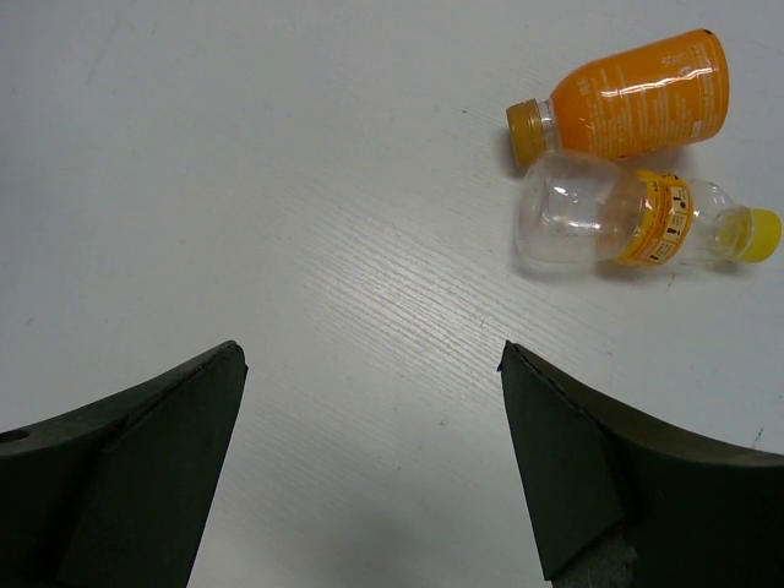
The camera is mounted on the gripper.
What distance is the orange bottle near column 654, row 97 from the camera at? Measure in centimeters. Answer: 26.3
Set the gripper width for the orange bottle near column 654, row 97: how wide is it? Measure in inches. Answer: 2.3
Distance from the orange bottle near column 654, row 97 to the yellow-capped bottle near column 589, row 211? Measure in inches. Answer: 2.9
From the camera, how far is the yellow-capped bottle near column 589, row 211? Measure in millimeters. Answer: 263
